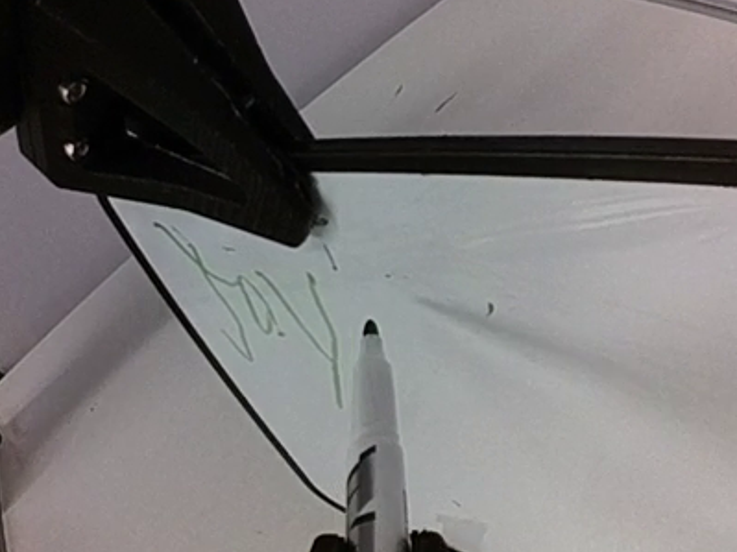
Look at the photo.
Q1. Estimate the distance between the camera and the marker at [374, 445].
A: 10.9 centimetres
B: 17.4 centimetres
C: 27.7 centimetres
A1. A

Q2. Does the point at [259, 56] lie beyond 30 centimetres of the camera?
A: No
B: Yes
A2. A

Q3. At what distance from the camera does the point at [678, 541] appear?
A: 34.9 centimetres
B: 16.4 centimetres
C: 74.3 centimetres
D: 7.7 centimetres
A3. B

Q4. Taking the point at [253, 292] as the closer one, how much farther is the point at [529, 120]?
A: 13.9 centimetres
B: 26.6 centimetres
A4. B

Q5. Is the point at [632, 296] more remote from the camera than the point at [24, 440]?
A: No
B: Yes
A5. A

